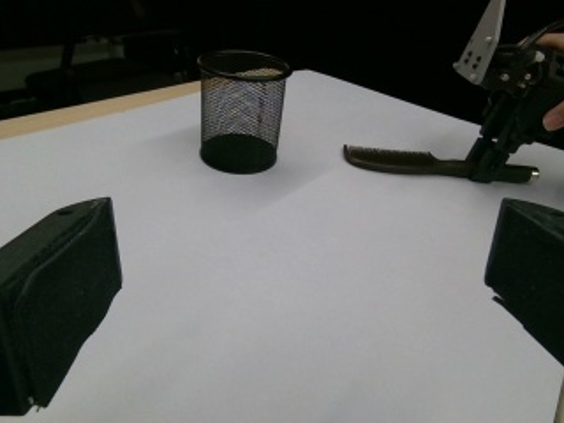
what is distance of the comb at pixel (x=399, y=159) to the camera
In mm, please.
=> approx. 430 mm
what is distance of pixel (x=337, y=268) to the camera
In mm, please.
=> approx. 291 mm
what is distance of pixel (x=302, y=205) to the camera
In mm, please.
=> approx. 355 mm
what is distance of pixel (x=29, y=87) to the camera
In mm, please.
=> approx. 1138 mm
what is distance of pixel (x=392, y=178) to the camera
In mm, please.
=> approx. 418 mm
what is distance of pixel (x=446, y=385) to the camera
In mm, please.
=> approx. 221 mm
